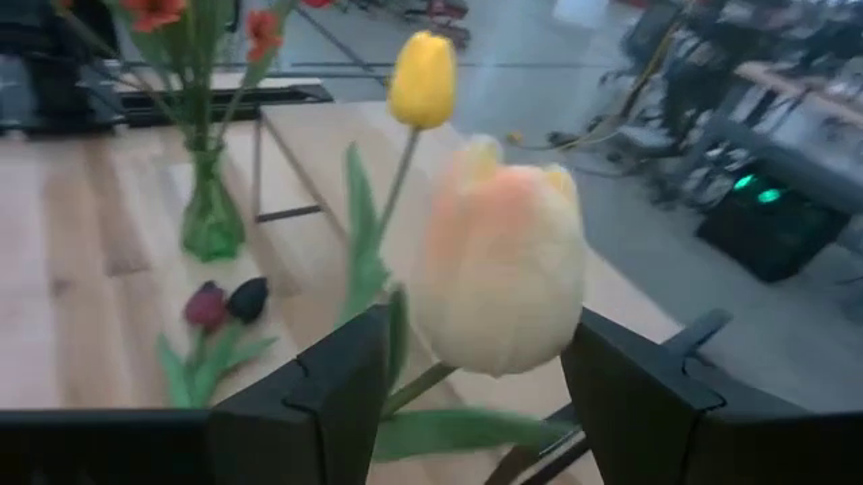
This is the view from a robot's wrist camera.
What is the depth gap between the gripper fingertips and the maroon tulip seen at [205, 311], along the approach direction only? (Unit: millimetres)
246 mm
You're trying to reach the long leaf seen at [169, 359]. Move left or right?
Left
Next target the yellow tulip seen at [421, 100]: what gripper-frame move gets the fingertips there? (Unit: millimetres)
17 mm to the left, 45 mm up, 168 mm forward
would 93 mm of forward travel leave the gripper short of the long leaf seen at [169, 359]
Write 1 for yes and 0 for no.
1
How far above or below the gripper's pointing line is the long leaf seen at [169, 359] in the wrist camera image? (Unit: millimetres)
164 mm down
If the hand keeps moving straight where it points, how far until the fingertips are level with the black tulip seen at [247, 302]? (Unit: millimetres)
264 mm
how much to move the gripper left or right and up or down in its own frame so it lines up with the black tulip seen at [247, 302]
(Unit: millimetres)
183 mm to the left, 137 mm down
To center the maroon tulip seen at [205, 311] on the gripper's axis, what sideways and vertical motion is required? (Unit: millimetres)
214 mm to the left, 137 mm down
